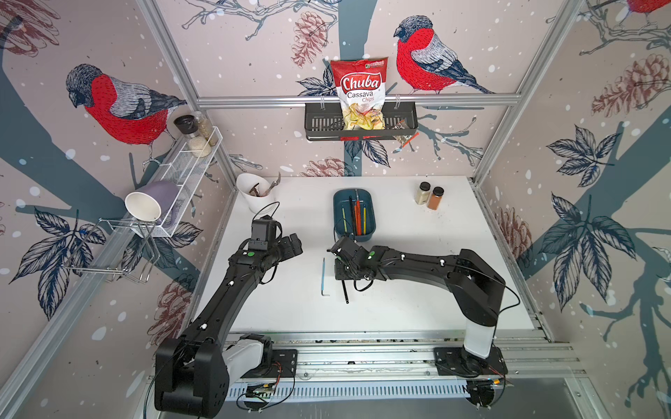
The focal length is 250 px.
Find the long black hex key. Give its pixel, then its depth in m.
(350, 197), 1.133 m
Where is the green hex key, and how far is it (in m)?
(344, 216), 1.092 m
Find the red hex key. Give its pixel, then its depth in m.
(358, 205), 1.107 m
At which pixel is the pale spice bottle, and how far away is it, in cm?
(422, 194), 108.7 cm
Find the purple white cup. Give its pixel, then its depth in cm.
(153, 200), 61.8 cm
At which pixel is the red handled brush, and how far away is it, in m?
(396, 151), 1.183 m
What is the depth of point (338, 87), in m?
0.841
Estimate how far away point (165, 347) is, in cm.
39.7
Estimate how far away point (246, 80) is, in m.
0.917
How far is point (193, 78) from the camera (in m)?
0.898
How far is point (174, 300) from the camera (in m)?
0.847
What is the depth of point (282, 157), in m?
1.182
